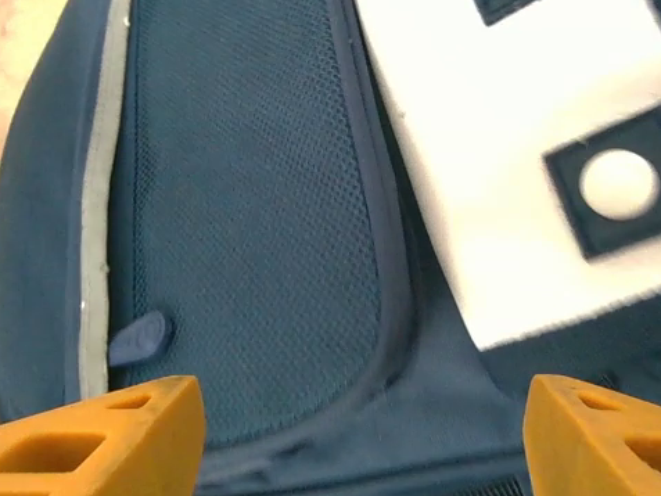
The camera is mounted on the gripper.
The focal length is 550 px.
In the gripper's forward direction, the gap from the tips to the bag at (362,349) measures 3cm.
